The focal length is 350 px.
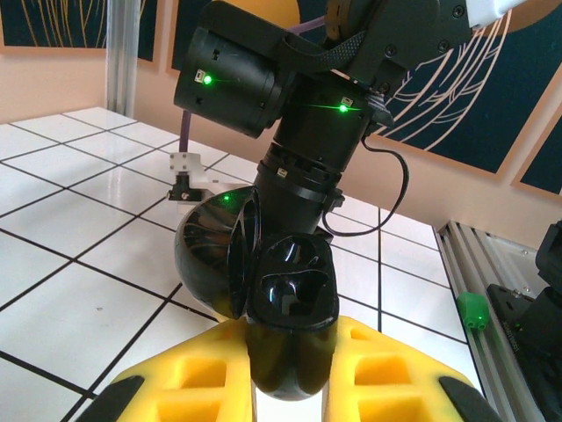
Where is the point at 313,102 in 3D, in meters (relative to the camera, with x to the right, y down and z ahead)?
(0.021, -0.070, 0.219)

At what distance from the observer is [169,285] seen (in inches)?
13.04

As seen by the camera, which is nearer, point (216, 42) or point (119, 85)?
point (216, 42)

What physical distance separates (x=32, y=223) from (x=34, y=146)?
200mm

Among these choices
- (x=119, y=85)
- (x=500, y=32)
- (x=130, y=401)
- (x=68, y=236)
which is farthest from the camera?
(x=119, y=85)

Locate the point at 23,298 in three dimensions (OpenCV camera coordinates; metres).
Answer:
(-0.206, 0.069, 0.276)

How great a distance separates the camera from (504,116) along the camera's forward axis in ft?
1.939

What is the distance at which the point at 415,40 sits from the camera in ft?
0.597

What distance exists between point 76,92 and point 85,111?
3.6 centimetres

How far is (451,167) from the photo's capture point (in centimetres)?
64.4

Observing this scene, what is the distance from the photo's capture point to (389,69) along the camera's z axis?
195 millimetres

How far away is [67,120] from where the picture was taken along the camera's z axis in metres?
0.604

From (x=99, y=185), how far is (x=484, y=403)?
483 mm

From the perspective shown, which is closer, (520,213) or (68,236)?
(68,236)

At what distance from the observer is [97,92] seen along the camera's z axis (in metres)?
0.696

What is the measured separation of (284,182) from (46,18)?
55.8 centimetres

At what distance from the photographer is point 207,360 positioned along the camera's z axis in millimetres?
69

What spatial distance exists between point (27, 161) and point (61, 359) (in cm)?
32.8

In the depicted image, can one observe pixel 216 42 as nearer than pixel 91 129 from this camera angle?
Yes

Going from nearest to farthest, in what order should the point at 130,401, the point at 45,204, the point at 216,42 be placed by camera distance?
1. the point at 130,401
2. the point at 216,42
3. the point at 45,204

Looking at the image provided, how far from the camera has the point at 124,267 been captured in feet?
1.103

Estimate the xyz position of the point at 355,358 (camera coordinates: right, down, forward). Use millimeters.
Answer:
(15, 29, 69)

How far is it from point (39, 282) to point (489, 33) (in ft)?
2.277
